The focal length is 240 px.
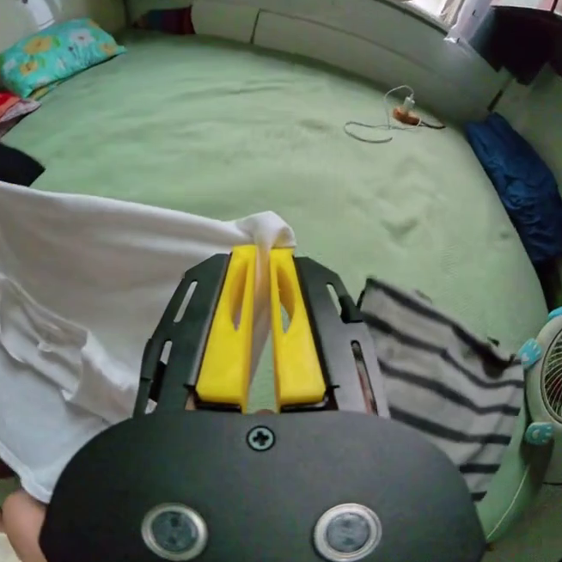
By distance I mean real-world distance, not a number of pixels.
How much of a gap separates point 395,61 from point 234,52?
0.857 meters

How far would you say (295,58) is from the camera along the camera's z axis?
2.936ft

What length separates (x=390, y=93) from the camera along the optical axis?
926mm

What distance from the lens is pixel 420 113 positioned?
88.7 cm

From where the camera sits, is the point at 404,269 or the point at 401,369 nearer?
the point at 401,369

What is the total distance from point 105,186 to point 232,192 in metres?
0.245

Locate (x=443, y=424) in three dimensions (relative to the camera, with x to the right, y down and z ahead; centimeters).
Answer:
(16.7, 15.1, 19.2)

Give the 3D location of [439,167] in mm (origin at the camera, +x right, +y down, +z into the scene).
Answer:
(538, -362, 645)

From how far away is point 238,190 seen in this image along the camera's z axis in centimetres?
39.9

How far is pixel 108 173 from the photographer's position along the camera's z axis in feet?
1.177

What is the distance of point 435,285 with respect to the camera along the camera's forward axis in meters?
0.412

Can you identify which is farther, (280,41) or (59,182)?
(280,41)

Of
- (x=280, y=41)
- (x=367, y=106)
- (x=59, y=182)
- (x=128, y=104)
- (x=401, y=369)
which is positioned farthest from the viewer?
(x=280, y=41)

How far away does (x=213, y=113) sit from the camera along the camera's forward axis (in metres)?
0.520

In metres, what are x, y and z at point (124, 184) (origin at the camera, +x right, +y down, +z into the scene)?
(-0.288, -0.171, 0.358)

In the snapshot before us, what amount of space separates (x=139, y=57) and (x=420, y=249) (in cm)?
132.9

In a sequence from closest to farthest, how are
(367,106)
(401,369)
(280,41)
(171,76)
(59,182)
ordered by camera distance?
(401,369) < (59,182) < (171,76) < (367,106) < (280,41)

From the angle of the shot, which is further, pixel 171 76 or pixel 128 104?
pixel 171 76

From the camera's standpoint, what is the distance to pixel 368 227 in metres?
0.437

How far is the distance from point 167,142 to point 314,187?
13.20 inches

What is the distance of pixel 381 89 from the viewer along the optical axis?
3.008ft

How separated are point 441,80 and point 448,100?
0.131 metres

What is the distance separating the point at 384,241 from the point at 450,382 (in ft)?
0.949
